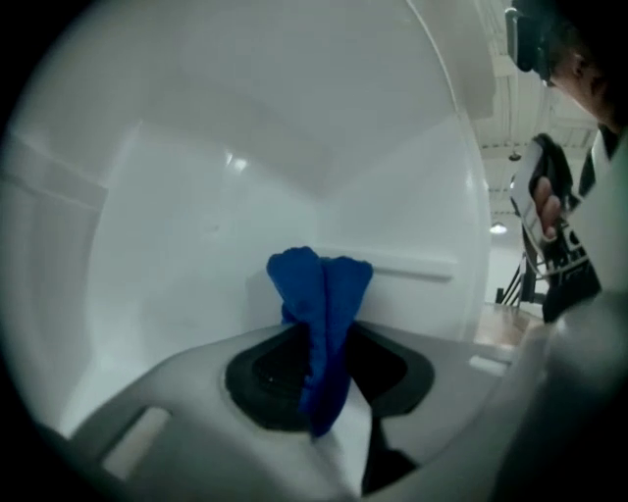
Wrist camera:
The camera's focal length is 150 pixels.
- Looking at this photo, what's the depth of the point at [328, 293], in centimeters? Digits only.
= 10.0
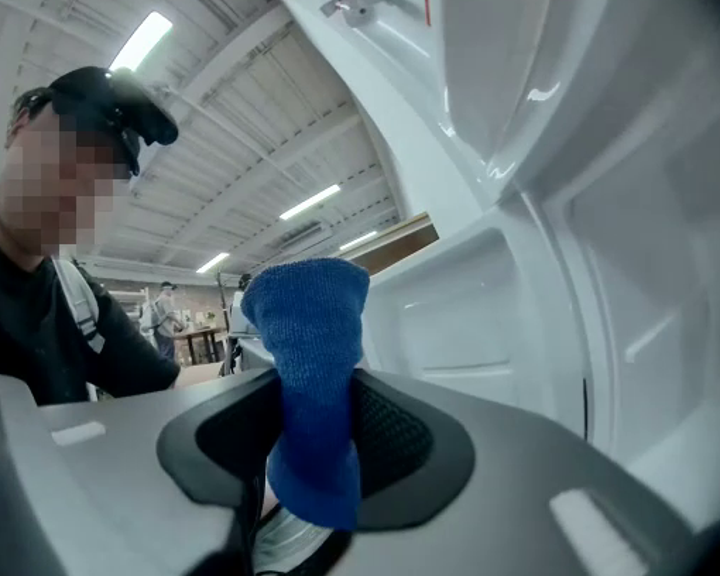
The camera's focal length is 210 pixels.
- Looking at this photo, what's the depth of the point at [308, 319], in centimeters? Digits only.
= 7.7
